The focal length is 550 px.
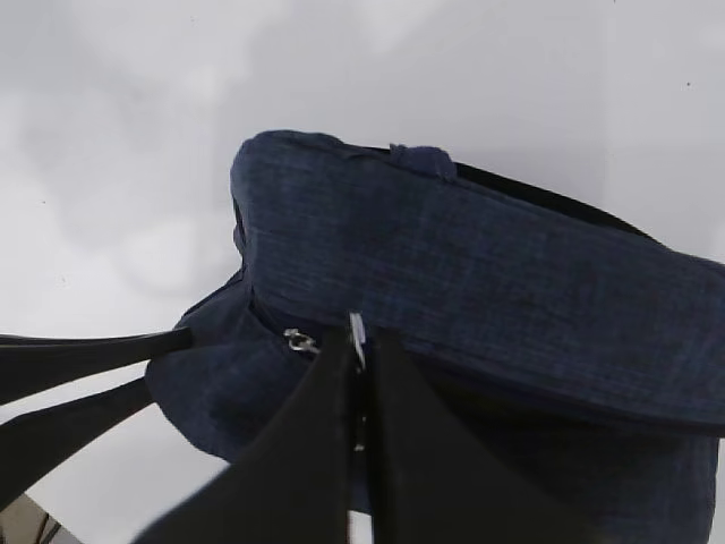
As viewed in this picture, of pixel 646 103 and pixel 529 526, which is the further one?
pixel 646 103

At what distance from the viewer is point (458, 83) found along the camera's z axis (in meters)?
0.39

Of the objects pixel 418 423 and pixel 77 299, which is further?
pixel 77 299

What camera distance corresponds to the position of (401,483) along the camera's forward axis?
0.07 m

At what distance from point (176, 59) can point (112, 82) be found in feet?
0.17

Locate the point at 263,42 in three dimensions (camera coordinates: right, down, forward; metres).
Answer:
(-0.075, -0.154, 0.411)

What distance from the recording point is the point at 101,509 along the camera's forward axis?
1.340 feet

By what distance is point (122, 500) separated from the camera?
408 millimetres

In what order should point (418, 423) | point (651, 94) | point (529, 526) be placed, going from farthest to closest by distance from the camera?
point (651, 94), point (418, 423), point (529, 526)

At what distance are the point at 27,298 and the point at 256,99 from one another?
0.23 metres

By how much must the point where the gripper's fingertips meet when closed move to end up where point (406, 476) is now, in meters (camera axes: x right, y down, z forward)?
(0.006, 0.002, -0.053)

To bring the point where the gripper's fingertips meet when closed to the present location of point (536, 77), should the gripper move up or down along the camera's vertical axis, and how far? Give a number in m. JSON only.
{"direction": "up", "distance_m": 0.146}

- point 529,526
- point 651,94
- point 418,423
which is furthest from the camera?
point 651,94

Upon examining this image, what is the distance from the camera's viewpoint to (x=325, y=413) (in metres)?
0.08

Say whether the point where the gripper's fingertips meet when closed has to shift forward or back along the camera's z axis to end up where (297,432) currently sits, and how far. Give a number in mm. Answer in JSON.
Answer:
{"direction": "back", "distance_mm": 42}

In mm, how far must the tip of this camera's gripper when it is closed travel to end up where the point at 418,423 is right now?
41

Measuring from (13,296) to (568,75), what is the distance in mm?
438

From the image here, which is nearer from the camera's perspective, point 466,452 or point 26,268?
point 466,452

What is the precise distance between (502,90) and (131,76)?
27.4cm

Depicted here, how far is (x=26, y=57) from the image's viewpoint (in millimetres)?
428

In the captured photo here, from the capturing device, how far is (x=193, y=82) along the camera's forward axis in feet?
1.37

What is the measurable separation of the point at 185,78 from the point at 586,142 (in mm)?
293

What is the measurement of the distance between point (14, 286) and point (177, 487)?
0.20 meters

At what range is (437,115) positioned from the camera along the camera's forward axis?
0.39 m

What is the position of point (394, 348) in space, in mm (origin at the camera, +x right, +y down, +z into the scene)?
(6, 19, 107)

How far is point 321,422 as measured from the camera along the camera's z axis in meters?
0.08

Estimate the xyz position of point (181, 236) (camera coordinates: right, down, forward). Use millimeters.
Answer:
(-137, -11, 415)
